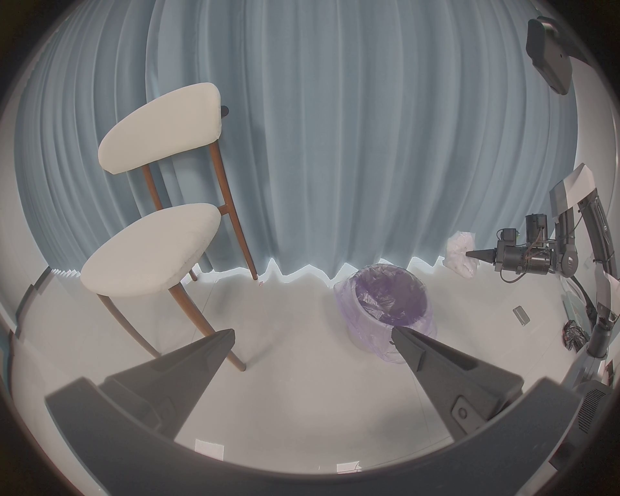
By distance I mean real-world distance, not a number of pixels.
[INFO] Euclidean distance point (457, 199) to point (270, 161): 31 inches
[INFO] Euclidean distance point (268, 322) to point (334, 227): 18 inches
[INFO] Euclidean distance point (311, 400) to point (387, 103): 36 inches
